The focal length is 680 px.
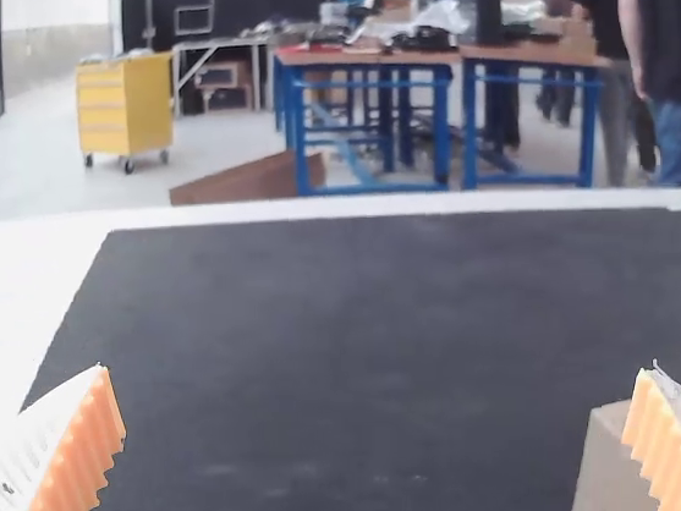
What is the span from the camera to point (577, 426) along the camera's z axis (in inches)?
18.65

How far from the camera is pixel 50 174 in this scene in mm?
4873

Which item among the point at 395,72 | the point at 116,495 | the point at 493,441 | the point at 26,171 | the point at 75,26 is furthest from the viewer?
the point at 75,26

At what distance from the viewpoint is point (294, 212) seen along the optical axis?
1019mm

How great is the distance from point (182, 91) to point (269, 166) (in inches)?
170.32

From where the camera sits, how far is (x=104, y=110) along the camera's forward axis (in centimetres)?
446.4

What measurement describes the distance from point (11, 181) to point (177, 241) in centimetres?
460.9

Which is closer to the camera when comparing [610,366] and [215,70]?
[610,366]

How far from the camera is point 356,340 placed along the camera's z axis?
621 mm

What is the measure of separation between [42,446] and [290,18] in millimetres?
7428

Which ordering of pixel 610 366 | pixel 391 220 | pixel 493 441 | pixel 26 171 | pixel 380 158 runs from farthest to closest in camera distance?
pixel 26 171
pixel 380 158
pixel 391 220
pixel 610 366
pixel 493 441

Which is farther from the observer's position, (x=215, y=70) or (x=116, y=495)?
(x=215, y=70)

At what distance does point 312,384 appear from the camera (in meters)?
0.547

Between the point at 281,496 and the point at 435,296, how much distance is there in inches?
13.94

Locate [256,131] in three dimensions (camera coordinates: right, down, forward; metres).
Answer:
(-0.783, -1.143, 6.096)

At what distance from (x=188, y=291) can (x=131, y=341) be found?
12.8cm

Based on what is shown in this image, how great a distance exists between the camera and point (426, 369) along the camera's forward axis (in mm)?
566

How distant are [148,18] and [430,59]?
5.041 metres

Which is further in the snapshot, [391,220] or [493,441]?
[391,220]

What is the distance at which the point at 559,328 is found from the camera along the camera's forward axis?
63.5 centimetres

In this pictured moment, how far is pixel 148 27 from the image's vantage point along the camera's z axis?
6853mm

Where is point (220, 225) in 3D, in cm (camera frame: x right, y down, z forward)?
(-17.3, -4.4, 96.1)

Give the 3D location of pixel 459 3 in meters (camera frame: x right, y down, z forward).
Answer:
(0.563, -1.237, 3.044)
